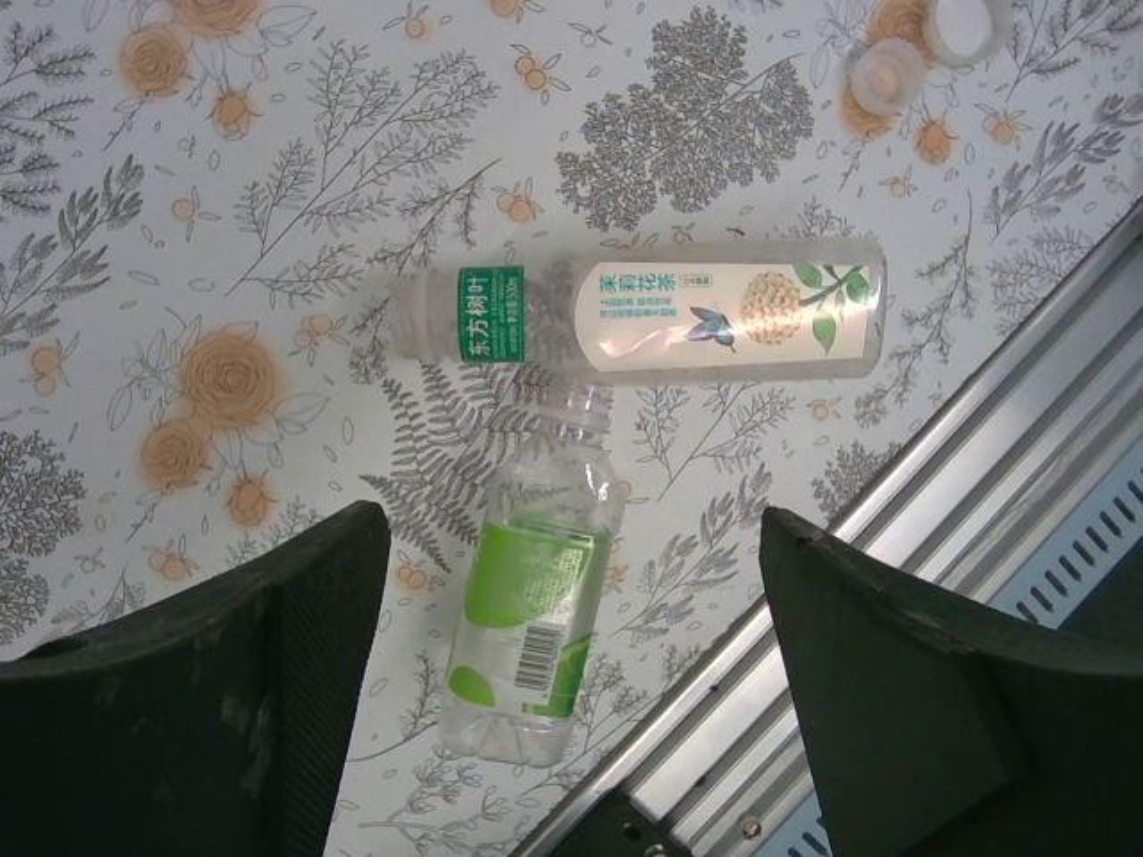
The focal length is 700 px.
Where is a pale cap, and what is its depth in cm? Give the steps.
Pixel: (888, 75)
Opposite edges: (863, 52), (911, 100)
Size in the image = √((911 - 863)² + (100 - 52)²) = 68 px
True size ≈ 3.3 cm
Distance = focal length × true size / size in the image = 700 × 3.3 / 68 = 34.0 cm
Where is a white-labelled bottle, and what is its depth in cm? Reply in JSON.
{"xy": [661, 313], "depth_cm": 27.6}
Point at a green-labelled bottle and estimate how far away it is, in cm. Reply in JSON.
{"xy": [536, 616], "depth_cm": 27.9}
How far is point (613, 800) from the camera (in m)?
0.347
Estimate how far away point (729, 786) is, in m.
0.355
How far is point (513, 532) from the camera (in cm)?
28.0
